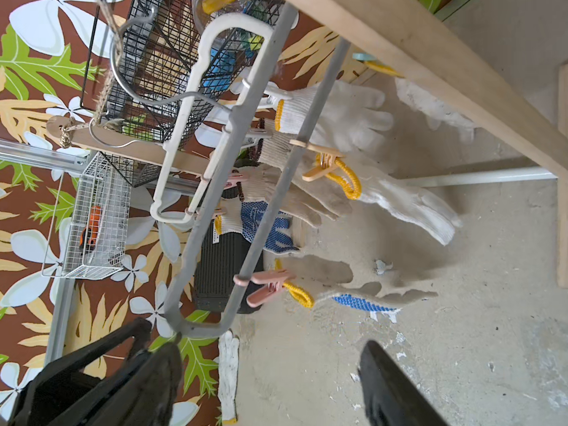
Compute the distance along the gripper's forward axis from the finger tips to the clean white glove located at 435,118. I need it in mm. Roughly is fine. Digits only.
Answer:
368
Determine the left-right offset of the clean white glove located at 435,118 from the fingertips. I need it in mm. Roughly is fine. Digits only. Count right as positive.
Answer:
249
